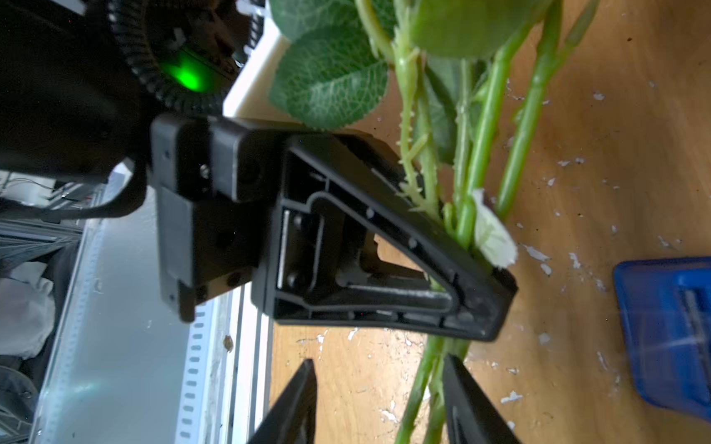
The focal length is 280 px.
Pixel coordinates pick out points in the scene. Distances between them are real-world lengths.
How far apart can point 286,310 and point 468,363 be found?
0.129 metres

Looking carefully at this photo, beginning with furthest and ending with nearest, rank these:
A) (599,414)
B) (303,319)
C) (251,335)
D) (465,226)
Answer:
(251,335), (599,414), (303,319), (465,226)

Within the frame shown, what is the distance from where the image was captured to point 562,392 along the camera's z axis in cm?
14.7

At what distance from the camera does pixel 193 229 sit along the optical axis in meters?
0.084

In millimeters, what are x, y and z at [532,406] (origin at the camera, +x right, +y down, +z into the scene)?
(99, 96, 153)

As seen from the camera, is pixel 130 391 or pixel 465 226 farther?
pixel 130 391

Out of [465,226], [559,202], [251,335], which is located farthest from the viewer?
[251,335]

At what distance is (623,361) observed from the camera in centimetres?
13.6

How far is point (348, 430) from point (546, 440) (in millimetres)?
128

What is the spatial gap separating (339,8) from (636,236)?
7.06 inches

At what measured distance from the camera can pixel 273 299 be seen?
0.341 feet

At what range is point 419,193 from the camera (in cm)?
9.0

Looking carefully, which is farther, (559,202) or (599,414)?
(559,202)

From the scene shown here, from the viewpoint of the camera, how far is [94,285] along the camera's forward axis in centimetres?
53.8

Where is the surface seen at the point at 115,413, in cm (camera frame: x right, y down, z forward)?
(-31.7, 23.7, 39.5)

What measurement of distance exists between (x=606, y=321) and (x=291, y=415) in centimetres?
16.5

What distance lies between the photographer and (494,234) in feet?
0.259

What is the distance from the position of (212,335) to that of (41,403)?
0.492 meters

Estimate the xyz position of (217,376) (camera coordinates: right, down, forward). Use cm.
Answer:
(-14.3, 15.0, 30.5)

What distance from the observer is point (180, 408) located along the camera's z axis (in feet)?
1.065

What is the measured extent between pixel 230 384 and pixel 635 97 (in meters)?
0.390

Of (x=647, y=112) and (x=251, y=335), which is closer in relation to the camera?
(x=647, y=112)

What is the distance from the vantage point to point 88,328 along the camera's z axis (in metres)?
0.510
